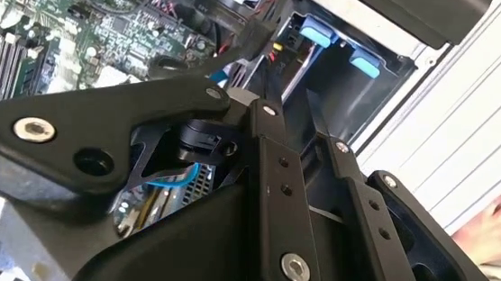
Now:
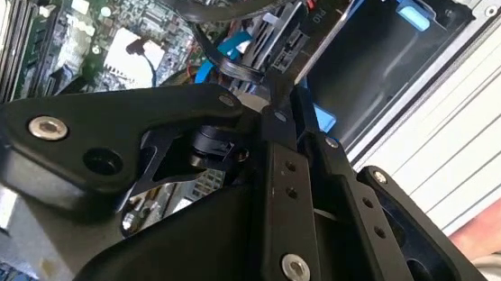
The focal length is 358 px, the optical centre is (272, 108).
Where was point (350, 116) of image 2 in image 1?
hidden
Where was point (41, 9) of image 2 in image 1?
[30, 51]
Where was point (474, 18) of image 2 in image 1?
[417, 67]
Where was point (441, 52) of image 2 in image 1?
[392, 96]
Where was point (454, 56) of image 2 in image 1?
[403, 100]
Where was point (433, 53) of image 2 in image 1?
[386, 96]
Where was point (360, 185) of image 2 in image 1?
on the gripper
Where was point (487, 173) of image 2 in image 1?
[463, 190]
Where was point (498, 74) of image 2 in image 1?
[466, 98]
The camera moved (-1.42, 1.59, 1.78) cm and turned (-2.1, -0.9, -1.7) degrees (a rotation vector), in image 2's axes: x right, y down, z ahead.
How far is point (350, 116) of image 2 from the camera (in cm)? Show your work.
In image 1: hidden, so can't triangulate
Depth by eye: about 22.6 cm
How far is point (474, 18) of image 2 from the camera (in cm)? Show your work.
In image 1: (417, 67)
Lens distortion: small
Without the rotation = (417, 67) rotated by (2.1, 0.9, 1.7) degrees = (426, 58)
Parallax in x = 426 - 474 = -48 px
Pixels from centre = 426 - 272 = 154 px
Depth = (focal length * move right - pixels from centre * move ahead) / parallax = (358 * (-1.42) - 154 * 1.78) / (-48) = (-508.36 - 274.12) / (-48) = -782.48 / (-48) = 16.3 cm
